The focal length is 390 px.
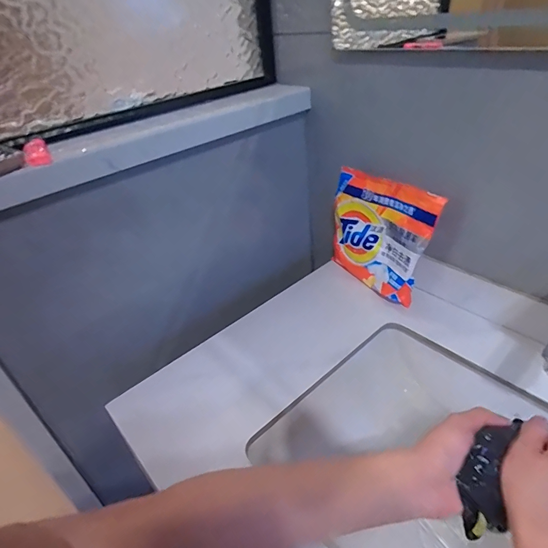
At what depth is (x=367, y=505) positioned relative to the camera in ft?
1.17

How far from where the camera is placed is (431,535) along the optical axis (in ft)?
1.53

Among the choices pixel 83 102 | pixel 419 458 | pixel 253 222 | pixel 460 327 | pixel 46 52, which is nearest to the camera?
pixel 419 458

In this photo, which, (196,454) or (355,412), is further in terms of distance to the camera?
(355,412)

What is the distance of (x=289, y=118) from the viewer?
65.3 cm

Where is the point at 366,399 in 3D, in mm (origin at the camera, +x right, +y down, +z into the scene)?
(144, 195, 601)

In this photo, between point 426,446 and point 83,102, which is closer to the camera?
point 426,446

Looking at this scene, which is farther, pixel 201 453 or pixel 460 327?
pixel 460 327

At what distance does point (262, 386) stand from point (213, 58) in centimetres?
51.8

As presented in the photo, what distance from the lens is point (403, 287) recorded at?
601 mm

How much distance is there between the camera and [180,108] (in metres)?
0.60

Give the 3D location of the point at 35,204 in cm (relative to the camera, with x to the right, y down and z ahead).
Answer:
(-27.8, -8.1, 45.1)

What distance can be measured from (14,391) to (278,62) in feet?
2.20

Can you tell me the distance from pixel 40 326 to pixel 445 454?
0.51 metres

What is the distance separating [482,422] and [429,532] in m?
0.18

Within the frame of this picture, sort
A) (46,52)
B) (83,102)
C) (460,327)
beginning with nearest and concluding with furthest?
1. (46,52)
2. (83,102)
3. (460,327)

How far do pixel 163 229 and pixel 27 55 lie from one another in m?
0.26

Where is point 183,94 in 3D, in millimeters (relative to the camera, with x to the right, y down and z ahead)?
(-142, -282, 608)

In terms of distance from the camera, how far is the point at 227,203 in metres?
0.65

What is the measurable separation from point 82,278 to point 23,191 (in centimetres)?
13.0

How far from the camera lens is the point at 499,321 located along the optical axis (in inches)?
21.99

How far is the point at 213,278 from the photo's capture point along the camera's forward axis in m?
0.70

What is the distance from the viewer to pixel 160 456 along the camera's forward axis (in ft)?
1.59
